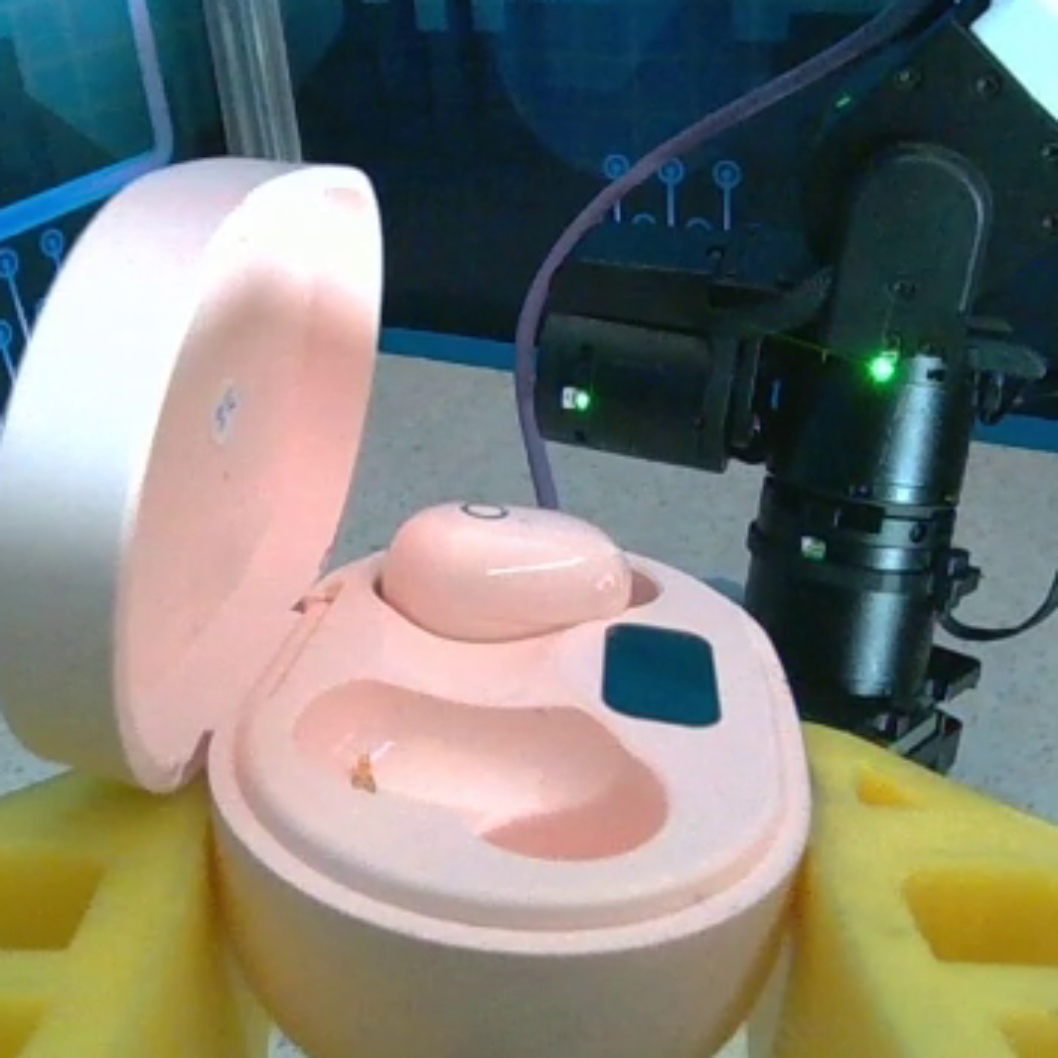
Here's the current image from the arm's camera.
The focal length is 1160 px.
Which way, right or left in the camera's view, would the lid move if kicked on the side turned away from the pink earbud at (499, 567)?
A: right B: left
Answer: A
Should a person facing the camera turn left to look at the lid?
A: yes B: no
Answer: B
